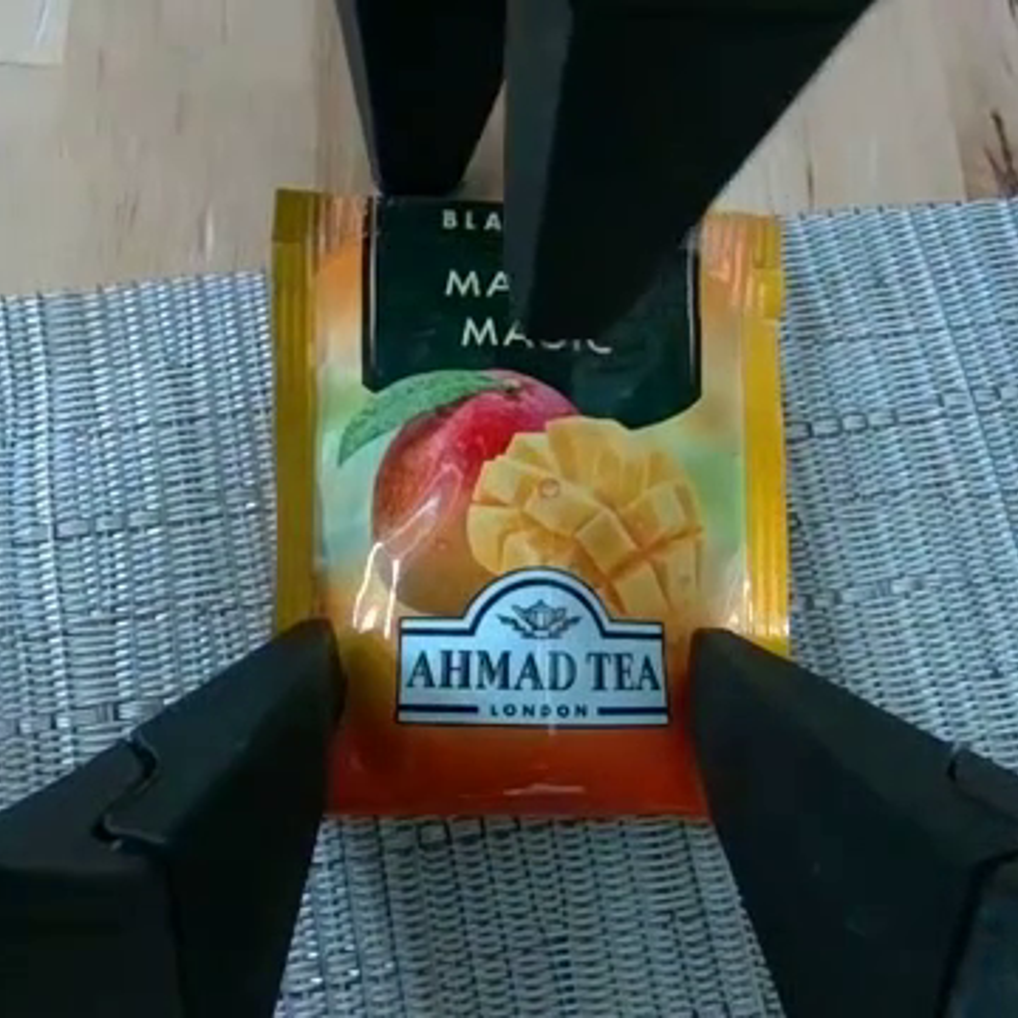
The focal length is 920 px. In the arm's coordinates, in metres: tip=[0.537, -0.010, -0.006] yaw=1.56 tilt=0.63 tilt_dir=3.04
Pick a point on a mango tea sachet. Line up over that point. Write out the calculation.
Mango tea sachet: at (518, 566)
Spot straight below the gripper: (527, 675)
Error right in the image ≈ -0.002 m
Error up in the image ≈ 0.012 m
Image right, in the arm's axes = (cos(yaw), sin(yaw)) = (cos(1.56), sin(1.56)) = (0.011, 1.000)
Image up, in the arm's axes = (-sin(yaw), cos(yaw)) = (-1.000, 0.011)
Move = error right * image right + error up * image up = -0.002 * (0.011, 1.000) + 0.012 * (-1.000, 0.011) = (-0.012, -0.002) m
New position = tip + move = (0.537, -0.010) + (-0.012, -0.002) = (0.525, -0.012) m
Distance to move = sqrt((-0.012)^2 + (-0.002)^2) = 0.012 m
Lined up to begin with (within 0.02 m)? 0.012 < 0.02, so yes
